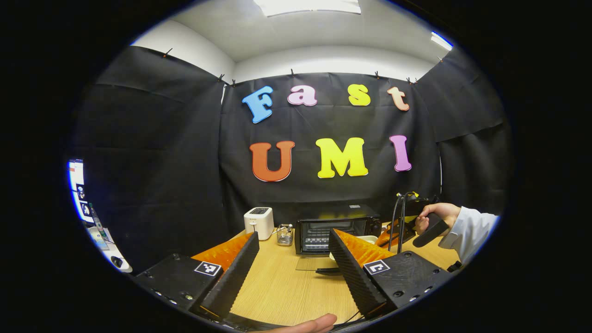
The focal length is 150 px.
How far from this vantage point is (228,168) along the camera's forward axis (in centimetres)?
94.2

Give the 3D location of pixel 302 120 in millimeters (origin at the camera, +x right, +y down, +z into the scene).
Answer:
(57, -375, 950)

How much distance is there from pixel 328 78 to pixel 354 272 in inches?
50.28

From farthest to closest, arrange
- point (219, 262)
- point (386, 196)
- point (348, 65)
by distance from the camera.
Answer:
1. point (348, 65)
2. point (386, 196)
3. point (219, 262)

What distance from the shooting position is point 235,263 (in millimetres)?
78

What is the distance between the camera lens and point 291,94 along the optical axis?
965mm

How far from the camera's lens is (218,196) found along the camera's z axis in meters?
0.891

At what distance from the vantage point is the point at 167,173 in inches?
23.04

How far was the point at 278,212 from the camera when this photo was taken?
88.3cm

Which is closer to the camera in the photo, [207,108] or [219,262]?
[219,262]

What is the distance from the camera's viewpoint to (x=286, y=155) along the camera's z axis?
93.5 cm

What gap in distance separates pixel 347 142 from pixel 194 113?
1031mm

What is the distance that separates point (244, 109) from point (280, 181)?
666 mm

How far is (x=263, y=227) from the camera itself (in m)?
0.616

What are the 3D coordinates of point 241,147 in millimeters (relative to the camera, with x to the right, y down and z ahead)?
(-360, -171, 957)

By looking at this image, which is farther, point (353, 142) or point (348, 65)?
point (348, 65)

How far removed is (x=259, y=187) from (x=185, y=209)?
50.3 cm

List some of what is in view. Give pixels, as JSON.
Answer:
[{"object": "tabletop", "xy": [286, 292]}]
